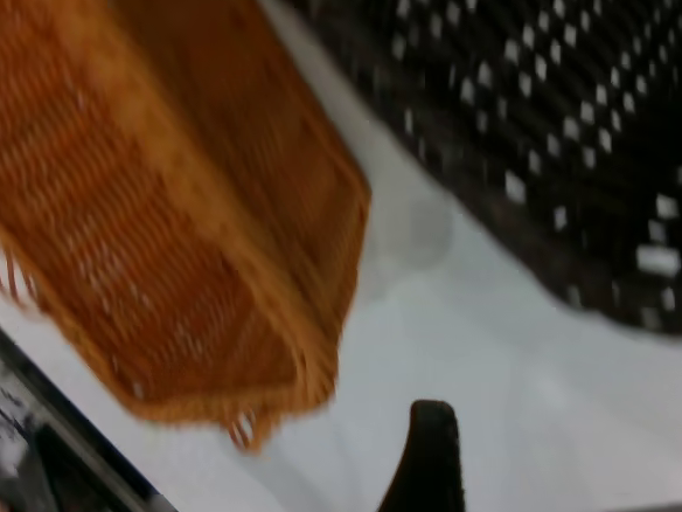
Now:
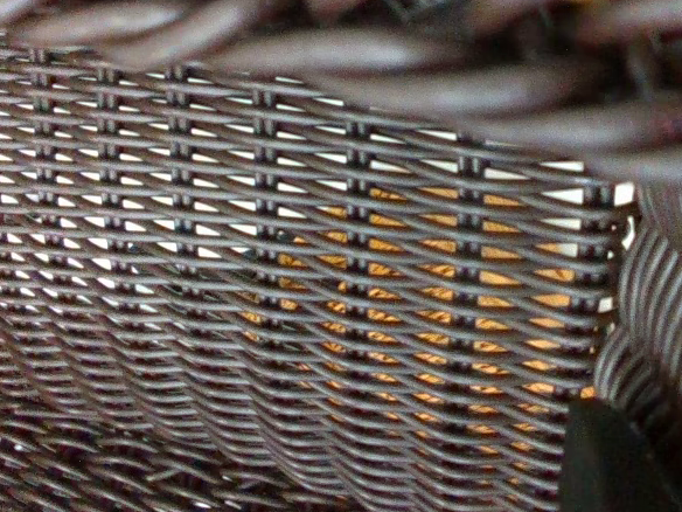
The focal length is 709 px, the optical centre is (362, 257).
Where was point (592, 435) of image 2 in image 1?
on the gripper
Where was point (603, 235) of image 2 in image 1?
out of view
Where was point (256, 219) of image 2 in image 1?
out of view
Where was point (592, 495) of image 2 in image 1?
on the gripper
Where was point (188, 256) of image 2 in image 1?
out of view
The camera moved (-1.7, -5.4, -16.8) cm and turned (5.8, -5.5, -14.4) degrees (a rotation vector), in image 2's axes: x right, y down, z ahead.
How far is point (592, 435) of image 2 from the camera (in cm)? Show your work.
In image 1: it moves with the camera, so can't triangulate
Depth ≈ 11.0 cm
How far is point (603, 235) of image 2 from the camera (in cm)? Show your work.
In image 1: out of view, so can't triangulate
Depth ≈ 16.0 cm
